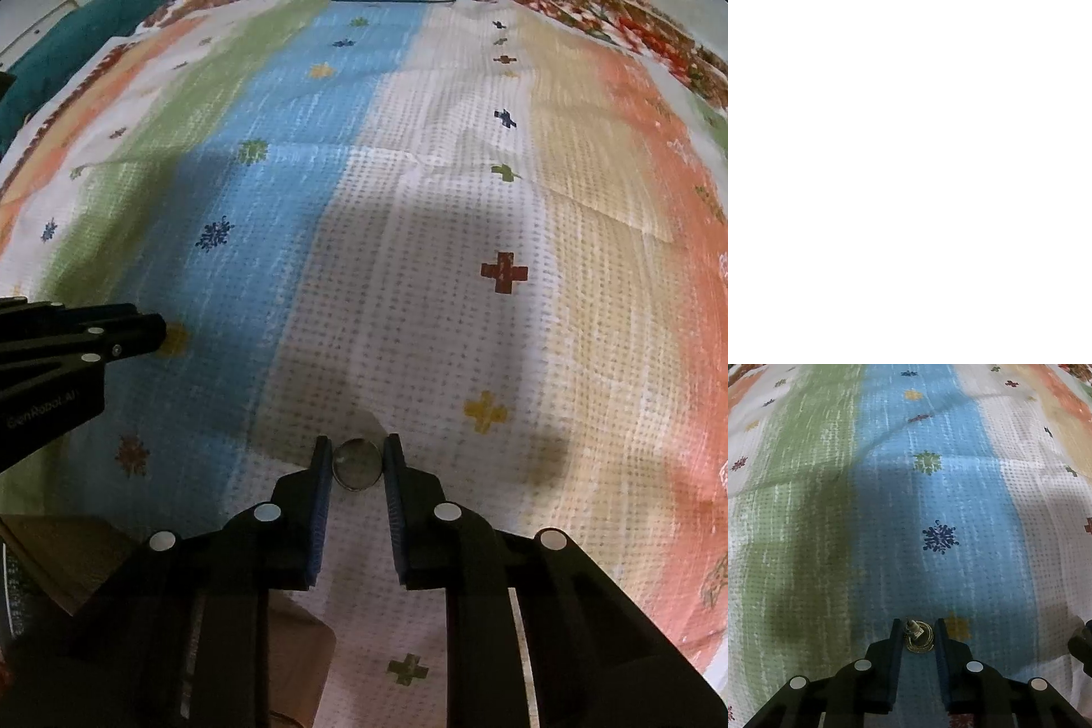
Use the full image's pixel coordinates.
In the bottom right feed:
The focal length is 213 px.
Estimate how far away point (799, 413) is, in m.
0.15
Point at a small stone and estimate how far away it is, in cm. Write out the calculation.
Position in the image: (919, 640)
Edges: (918, 653), (920, 621)
Size in pixels = √((920 − 918)² + (653 − 621)²) = 32 px
Actual size ≈ 1.9 cm
Depth = focal length × actual size / size in pixels = 213 × 1.9 / 32 = 12.6 cm
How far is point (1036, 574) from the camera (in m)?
0.13
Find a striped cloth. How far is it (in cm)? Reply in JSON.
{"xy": [935, 492], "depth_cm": 13.7}
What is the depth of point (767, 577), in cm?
11.6
